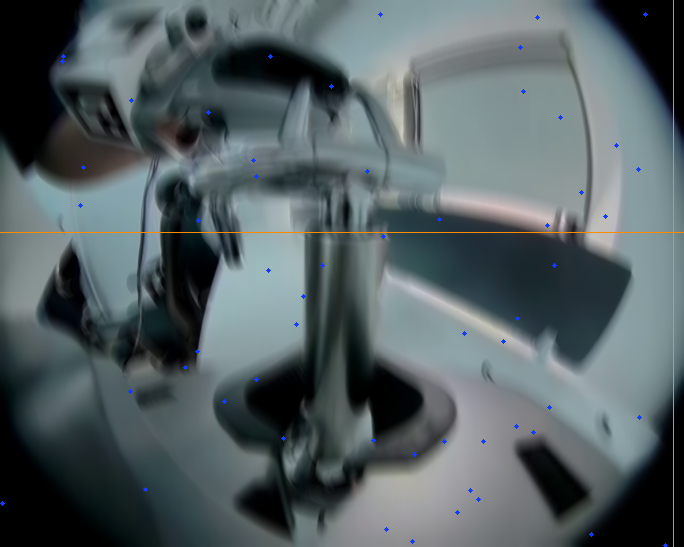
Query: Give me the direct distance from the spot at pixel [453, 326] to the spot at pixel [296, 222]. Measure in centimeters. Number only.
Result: 143.4
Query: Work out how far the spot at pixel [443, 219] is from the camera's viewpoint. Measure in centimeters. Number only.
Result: 38.0
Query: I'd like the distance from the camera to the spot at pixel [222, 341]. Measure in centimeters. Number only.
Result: 25.2
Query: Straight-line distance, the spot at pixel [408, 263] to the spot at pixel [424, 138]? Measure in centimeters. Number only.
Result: 60.4
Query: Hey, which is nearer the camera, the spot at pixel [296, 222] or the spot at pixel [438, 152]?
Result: spot at pixel [438, 152]
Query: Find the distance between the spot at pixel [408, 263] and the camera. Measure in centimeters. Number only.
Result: 51.0
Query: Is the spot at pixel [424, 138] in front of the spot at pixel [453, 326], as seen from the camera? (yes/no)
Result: No
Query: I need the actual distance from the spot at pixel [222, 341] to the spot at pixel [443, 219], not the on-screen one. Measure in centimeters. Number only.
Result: 58.5
